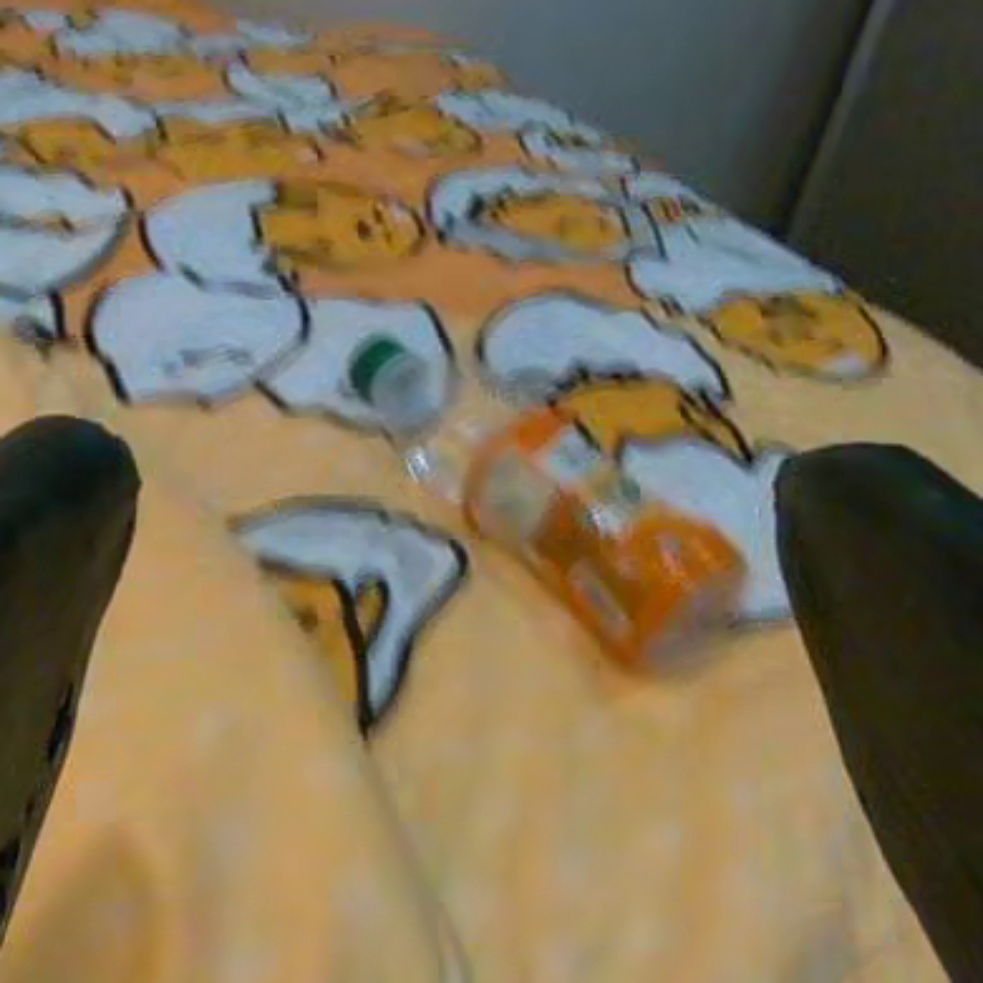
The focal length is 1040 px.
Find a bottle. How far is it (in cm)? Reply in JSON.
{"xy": [641, 573], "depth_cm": 35.5}
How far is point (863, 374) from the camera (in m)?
0.58
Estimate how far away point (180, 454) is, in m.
0.41
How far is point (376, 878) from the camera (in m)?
0.22
